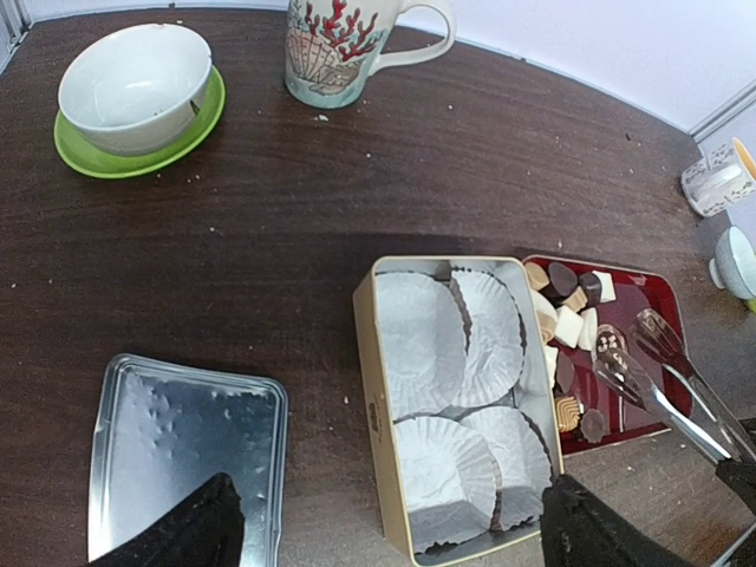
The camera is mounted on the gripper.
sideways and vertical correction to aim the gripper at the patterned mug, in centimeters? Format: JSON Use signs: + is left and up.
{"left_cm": 3.7, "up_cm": 15.4}

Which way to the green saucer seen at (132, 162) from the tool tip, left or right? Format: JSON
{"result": "left"}

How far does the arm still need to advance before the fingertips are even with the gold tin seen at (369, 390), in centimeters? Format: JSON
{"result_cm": 14.0}

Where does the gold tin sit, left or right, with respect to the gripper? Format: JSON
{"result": "left"}

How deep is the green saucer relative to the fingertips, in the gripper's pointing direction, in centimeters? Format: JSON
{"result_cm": 19.8}

